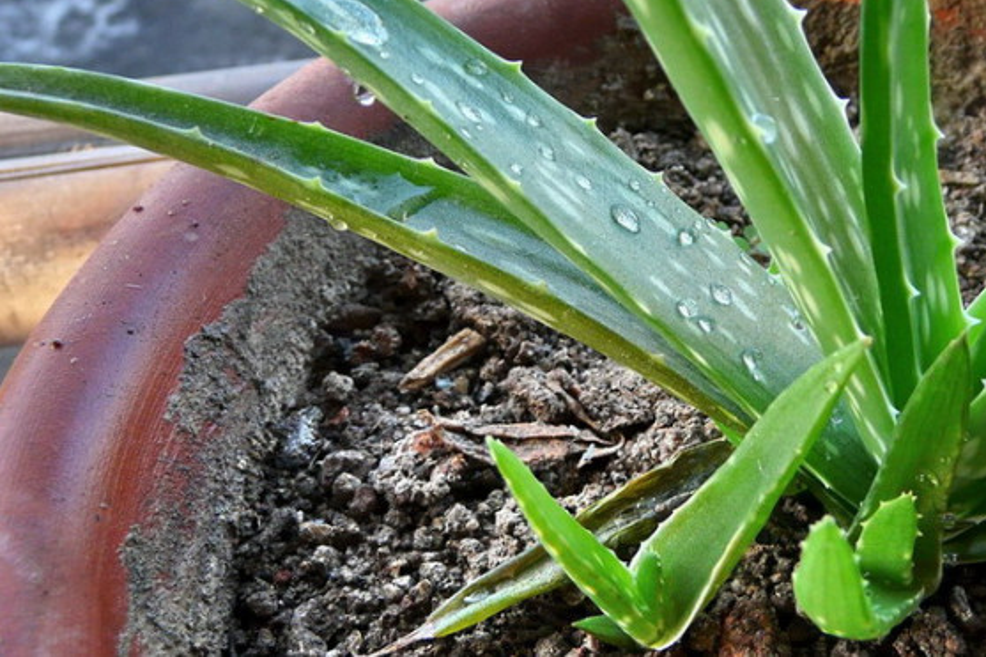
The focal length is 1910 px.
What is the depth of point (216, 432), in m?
0.45
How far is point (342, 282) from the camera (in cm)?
50.5
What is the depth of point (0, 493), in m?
0.40
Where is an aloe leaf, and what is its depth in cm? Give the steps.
Pixel: (694, 523)
Endpoints: (581, 587), (864, 353)
Apparent span = sqrt((864 - 581)**2 + (587 - 353)**2) = 367 px
Real span ~ 7.0 cm
Distance = focal length * real span / apparent span = 1910 * 7.0 / 367 = 36.4 cm
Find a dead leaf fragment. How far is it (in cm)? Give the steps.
Pixel: (443, 358)
Endpoints: (399, 388), (480, 333)
Apparent span = sqrt((480 - 399)**2 + (388 - 333)**2) = 98 px
Real span ~ 2.5 cm
Distance = focal length * real span / apparent span = 1910 * 2.5 / 98 = 48.7 cm
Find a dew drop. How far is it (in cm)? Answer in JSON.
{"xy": [344, 16], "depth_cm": 38.5}
